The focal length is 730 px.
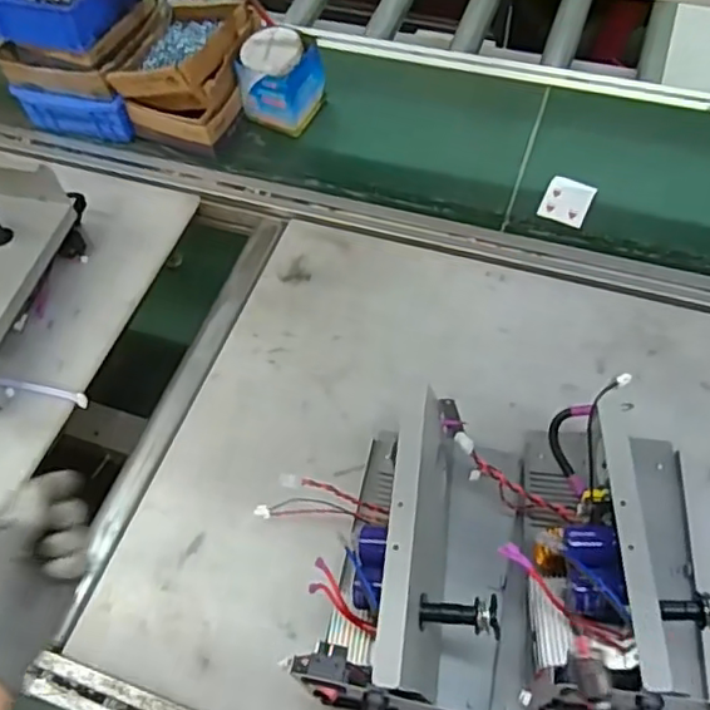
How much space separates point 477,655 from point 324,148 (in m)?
0.70

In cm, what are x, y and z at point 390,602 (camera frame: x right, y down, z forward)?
(2.6, 18.4, 53.8)

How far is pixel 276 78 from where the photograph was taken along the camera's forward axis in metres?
0.97

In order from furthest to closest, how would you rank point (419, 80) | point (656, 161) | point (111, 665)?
point (419, 80) > point (656, 161) > point (111, 665)

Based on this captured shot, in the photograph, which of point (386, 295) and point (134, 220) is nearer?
point (386, 295)

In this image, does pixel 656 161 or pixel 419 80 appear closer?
pixel 656 161

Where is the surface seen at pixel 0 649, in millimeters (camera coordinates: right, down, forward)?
(-211, 175, 432)

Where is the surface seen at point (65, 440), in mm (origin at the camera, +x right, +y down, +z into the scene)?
(-421, 125, 1056)

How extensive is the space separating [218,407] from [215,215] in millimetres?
326

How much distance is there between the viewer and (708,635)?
2.139 ft

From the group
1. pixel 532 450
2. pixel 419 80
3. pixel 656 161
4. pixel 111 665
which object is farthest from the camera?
pixel 419 80

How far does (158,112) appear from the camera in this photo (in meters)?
1.02

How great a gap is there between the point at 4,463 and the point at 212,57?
58.8 cm

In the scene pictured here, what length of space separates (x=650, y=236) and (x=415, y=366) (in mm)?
349

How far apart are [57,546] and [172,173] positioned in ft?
2.29

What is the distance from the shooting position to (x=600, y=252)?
923mm

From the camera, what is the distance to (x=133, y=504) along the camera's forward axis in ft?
2.63

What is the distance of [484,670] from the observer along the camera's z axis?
26.11 inches

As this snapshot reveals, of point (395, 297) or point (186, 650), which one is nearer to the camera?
point (186, 650)

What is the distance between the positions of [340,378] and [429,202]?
29.6 cm

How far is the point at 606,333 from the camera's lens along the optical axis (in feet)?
2.87

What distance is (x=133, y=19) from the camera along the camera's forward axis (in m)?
1.02

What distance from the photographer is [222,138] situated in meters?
1.06
